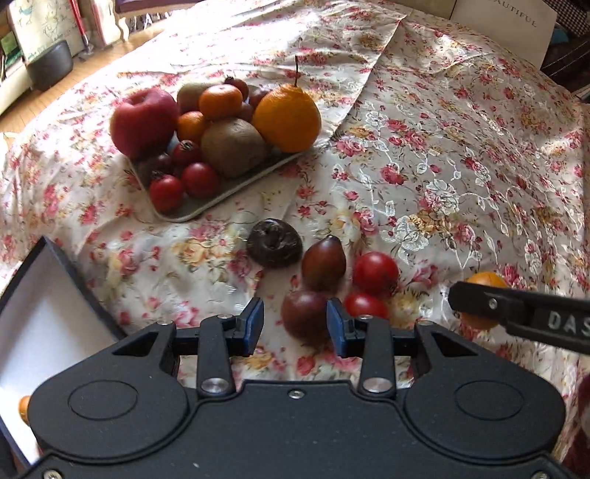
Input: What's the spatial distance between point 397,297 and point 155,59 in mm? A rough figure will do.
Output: 561 millimetres.
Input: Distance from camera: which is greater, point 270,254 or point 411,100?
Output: Point 411,100.
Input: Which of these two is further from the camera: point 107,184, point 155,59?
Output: Point 155,59.
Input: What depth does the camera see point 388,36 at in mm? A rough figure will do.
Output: 443 millimetres.
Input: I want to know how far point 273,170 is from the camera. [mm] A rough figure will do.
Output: 268 millimetres.
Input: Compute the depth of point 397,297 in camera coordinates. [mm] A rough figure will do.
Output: 211 millimetres.
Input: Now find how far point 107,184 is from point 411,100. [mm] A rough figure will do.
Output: 409 millimetres.
